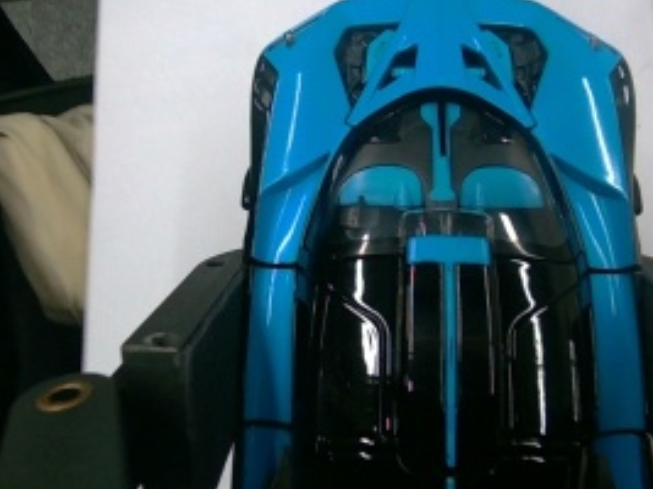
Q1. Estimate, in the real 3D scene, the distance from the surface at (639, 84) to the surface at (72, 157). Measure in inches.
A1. 10.5 in

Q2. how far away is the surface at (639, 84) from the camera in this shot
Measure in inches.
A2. 6.5 in

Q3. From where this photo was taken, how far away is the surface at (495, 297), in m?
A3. 0.076 m

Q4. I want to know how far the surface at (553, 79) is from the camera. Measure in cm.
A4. 8.1 cm

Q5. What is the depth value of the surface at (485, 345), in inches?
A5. 2.9 in

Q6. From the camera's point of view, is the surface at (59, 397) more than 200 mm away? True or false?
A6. false

